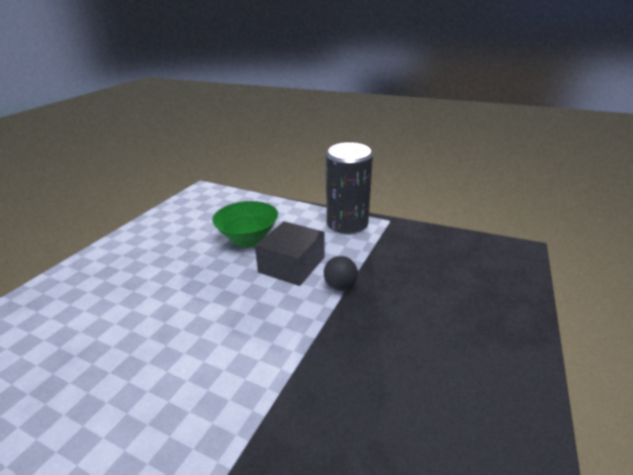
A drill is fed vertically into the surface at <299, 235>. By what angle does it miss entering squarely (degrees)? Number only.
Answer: 0
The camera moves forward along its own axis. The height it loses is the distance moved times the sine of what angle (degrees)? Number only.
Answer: 33
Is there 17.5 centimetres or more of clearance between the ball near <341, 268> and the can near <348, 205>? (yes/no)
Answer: no
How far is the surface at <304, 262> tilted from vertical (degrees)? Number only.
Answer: 0
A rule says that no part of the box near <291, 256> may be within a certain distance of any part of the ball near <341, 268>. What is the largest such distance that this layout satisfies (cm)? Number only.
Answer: 2.4
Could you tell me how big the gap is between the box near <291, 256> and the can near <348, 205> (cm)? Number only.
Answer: 6.1
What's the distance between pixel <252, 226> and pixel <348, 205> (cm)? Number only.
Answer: 15.3
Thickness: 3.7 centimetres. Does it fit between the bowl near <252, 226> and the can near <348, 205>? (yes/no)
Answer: yes
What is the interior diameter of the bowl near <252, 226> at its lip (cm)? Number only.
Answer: 9.2
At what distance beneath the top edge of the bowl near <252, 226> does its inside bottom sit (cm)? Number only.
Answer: 3.7
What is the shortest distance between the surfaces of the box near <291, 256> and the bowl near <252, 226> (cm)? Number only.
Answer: 1.2
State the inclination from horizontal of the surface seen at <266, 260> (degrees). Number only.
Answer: 90
